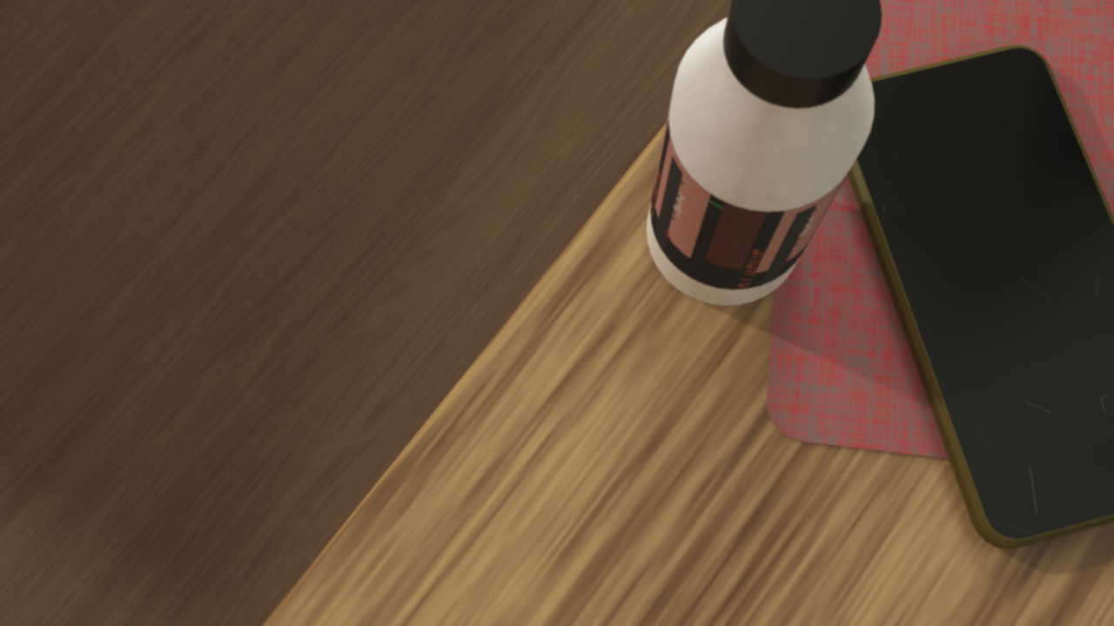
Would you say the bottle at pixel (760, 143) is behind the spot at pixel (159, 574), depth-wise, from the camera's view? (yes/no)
no

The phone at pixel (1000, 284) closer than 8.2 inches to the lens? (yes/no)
no

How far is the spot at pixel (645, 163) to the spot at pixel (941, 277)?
About 3.6 inches.

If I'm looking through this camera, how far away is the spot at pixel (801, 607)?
Estimated at 13.0 inches.

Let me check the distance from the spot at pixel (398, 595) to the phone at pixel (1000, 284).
I get 7.5 inches.

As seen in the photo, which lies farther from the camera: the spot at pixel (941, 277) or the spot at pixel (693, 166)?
The spot at pixel (941, 277), by depth.

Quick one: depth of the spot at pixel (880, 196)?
I'd estimate 14.0 inches.

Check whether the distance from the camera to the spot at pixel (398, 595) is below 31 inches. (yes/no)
yes

